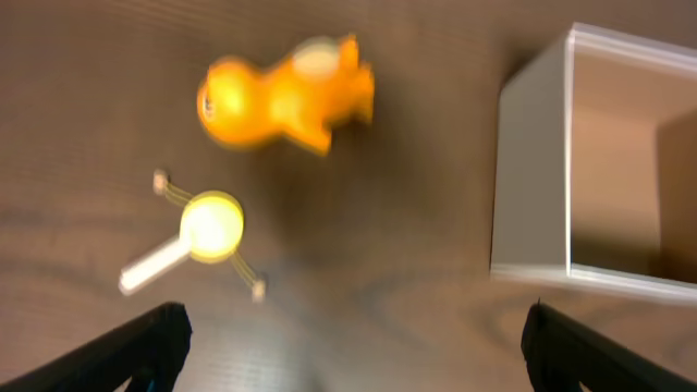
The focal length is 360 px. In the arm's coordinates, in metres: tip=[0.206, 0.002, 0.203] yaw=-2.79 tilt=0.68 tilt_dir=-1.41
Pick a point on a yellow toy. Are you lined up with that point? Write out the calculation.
Yellow toy: pixel (257, 107)
Going straight down, the gripper lands at: (312, 286)
Offset right in the picture ≈ -0.047 m
Offset up in the picture ≈ 0.133 m
Picture right, in the arm's axes = (cos(yaw), sin(yaw)) = (cos(-2.79), sin(-2.79)) = (-0.939, -0.344)
Picture up, in the arm's axes = (-sin(yaw), cos(yaw)) = (0.344, -0.939)
Move = offset right · picture right + offset up · picture up = -0.047 · (-0.939, -0.344) + 0.133 · (0.344, -0.939) = (0.090, -0.109) m
Goal = tip + move = (0.206, 0.002) + (0.090, -0.109) = (0.296, -0.107) m
Distance to move = √(0.090² + (-0.109)²) = 0.141 m
Lined up (within 0.02 m)? 0.141 ≥ 0.02, so no
